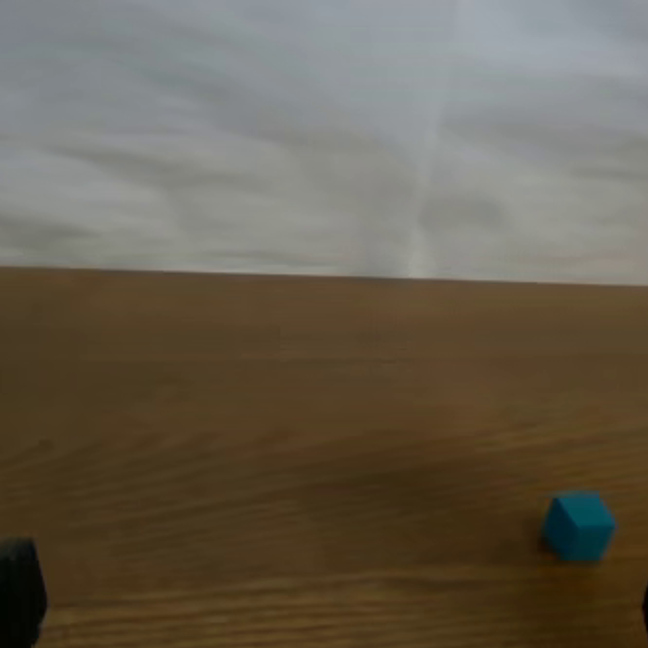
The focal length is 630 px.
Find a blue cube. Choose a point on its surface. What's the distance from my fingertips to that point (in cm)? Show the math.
Where the fingertips would meet: at (338, 585), depth: about 9.6 cm
Blue cube: at (580, 526), depth: about 34.1 cm
Forward = object depth - fingertip depth = 34.1 - 9.6 = 24.5 cm
Right of the fingertips: about 13.2 cm
Down from the fingertips: about 5.9 cm
Distance = sqrt(forward^2 + right^2 + down^2) = sqrt(24.5^2 + 13.2^2 + 5.9^2) = 28.4 cm
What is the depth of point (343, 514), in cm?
36.1
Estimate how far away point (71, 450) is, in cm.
37.7
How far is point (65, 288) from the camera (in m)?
0.561
